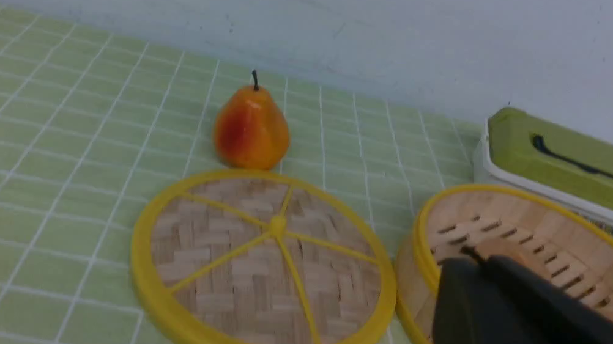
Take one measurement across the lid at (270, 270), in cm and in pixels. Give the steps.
Actual size ≈ 22.3 cm
Edge pixels: (131, 270), (393, 270)
Apparent size = 393 - 131 = 262 px
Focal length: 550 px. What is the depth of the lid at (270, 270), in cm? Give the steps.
Depth = focal length · actual size / apparent size = 550 · 22.3 / 262 = 46.8 cm
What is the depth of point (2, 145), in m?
0.523
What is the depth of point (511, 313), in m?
0.094
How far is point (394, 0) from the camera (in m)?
0.714
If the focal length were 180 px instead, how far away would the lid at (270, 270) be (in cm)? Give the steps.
Depth = focal length · actual size / apparent size = 180 · 22.3 / 262 = 15.3 cm
